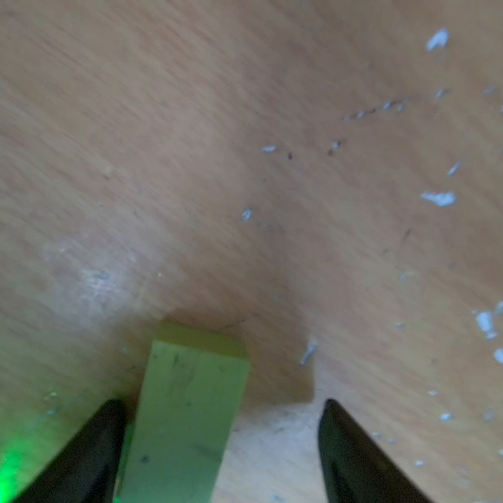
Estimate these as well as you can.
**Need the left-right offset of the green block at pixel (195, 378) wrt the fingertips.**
0.006 m to the left

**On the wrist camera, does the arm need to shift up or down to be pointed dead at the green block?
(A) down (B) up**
B

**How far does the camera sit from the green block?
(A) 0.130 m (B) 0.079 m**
B

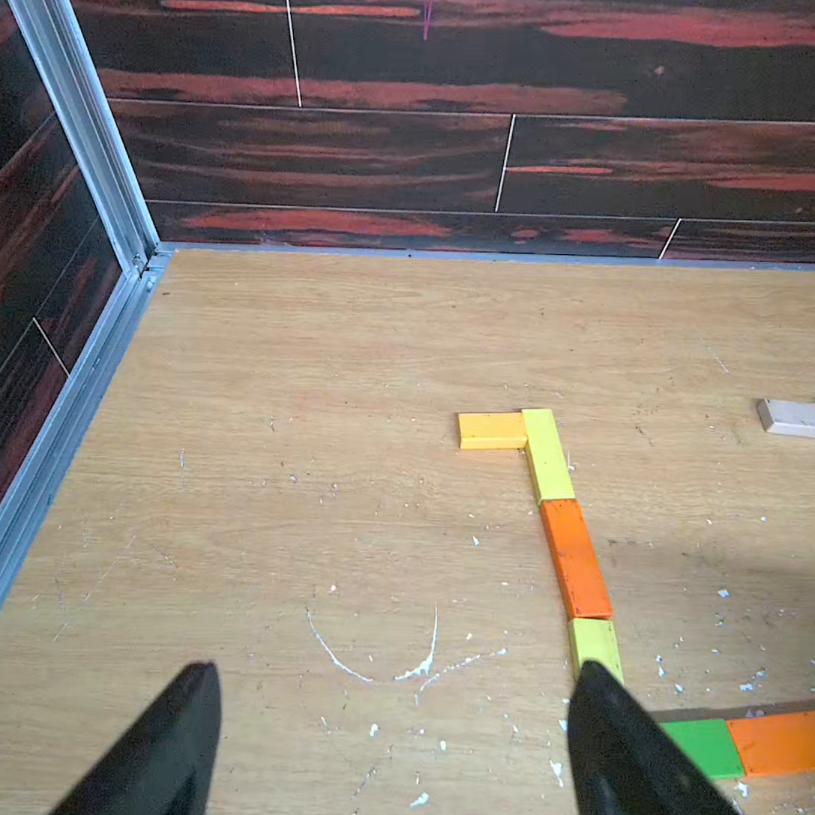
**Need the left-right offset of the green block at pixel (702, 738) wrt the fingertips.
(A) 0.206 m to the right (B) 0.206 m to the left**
A

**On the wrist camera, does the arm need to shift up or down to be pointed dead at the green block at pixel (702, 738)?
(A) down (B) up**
A

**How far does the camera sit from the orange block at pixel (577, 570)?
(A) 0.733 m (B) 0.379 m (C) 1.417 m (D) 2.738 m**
B

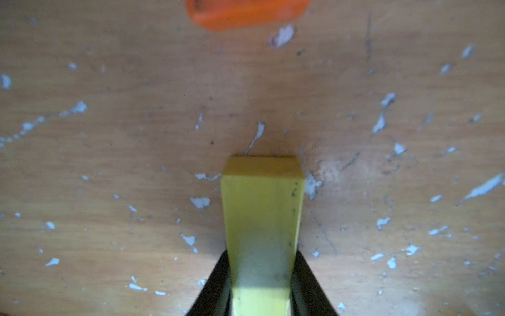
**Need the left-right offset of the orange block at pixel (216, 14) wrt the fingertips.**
0.012 m to the left

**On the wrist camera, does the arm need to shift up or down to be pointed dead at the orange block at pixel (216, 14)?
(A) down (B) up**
B

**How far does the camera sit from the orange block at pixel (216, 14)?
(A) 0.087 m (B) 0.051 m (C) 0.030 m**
B

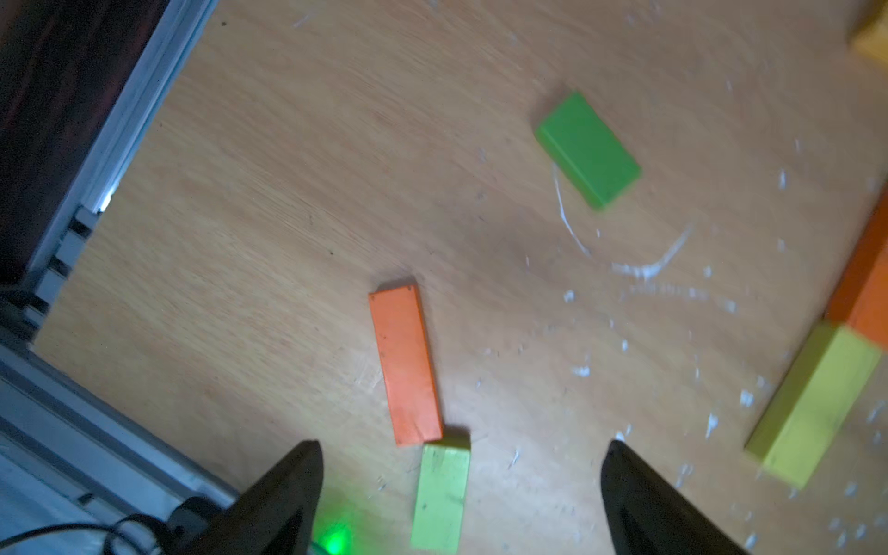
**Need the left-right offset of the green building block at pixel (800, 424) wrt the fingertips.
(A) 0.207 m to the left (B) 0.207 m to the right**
B

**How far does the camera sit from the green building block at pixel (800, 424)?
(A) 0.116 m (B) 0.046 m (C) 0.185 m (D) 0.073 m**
C

